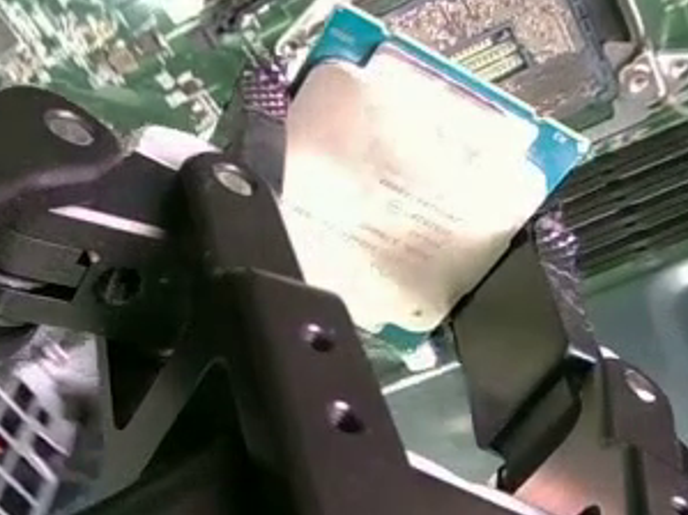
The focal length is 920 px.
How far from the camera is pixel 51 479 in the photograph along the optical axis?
337mm

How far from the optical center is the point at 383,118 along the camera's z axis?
138 millimetres

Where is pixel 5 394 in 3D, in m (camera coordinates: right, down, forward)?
(-0.125, 0.050, 0.332)

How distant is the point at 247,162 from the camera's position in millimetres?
122

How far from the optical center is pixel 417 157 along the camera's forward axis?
0.142 meters

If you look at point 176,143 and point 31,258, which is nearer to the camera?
point 31,258

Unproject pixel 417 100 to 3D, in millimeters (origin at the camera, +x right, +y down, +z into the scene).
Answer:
(11, -23, 137)

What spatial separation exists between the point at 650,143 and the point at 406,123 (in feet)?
0.507

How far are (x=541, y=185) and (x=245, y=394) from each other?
0.079 meters

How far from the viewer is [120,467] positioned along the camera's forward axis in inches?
3.89

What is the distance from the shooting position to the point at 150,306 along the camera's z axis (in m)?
0.106

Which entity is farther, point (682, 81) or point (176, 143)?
point (682, 81)

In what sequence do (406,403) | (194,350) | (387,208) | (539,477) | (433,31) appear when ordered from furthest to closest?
(406,403) > (433,31) > (387,208) > (539,477) > (194,350)

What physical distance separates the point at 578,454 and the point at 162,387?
5.1cm

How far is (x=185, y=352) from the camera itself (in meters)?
0.095

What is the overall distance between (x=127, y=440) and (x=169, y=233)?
0.078 ft

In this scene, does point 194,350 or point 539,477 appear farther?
point 539,477

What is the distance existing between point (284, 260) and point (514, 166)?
56mm

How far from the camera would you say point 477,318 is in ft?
0.505

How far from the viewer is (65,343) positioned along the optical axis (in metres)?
0.345

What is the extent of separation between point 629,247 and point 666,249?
0.039 ft

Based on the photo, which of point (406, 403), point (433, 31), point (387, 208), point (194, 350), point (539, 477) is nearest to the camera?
point (194, 350)

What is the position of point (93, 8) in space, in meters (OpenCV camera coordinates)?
(-0.071, -0.070, 0.255)
